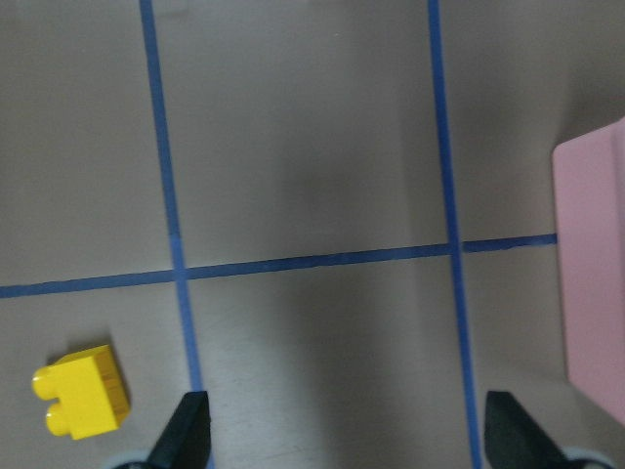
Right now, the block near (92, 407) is 29 cm from the gripper tips.
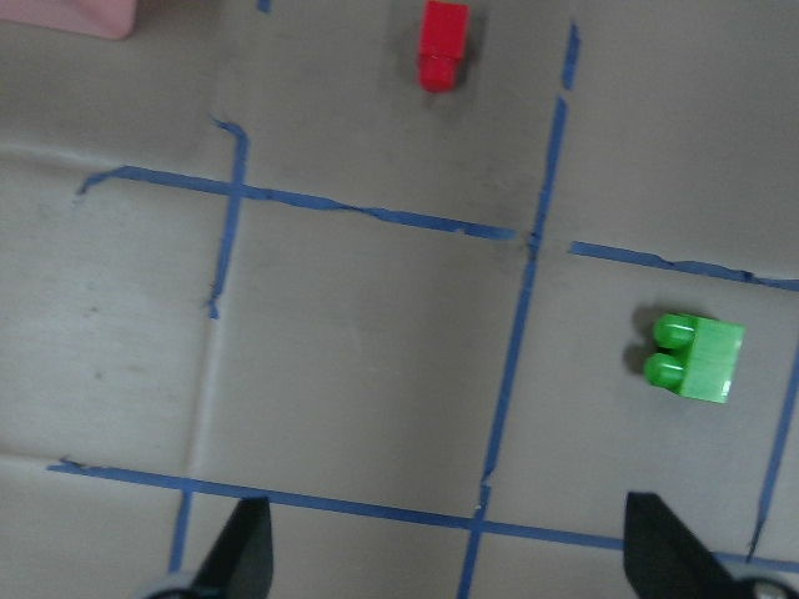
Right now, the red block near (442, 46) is 35 cm from the gripper tips.
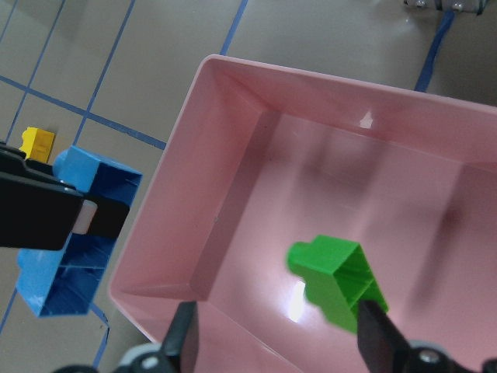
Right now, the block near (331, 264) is 7 cm from the gripper tips.
